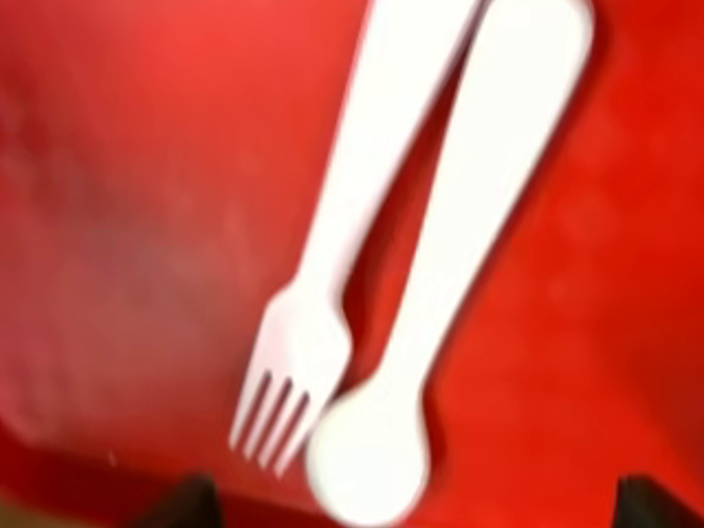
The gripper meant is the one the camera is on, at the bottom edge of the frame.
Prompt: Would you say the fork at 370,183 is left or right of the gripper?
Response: left

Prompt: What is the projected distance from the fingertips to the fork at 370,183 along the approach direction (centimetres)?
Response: 8.8

